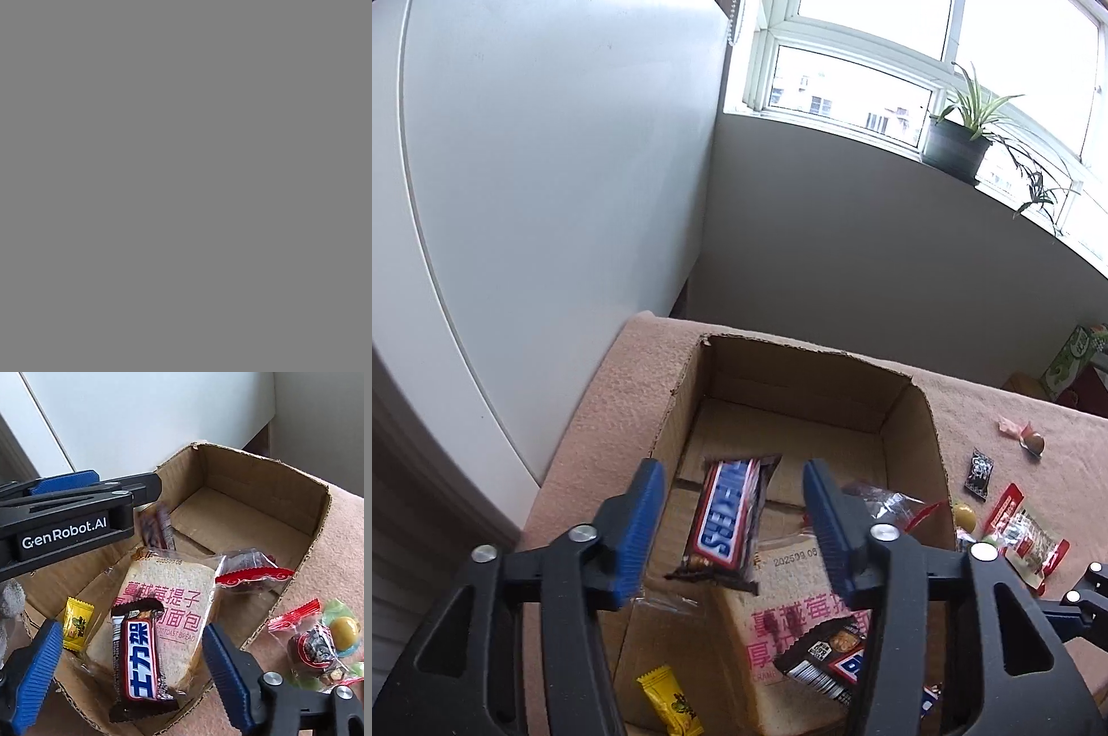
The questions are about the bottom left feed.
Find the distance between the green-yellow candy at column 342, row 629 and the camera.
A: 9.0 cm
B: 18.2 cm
B
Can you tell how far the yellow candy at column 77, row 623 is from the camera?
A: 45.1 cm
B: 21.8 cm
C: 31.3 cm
B
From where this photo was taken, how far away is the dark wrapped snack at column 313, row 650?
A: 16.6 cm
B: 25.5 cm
A
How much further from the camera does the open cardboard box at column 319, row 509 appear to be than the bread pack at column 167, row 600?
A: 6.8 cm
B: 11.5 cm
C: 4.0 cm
C
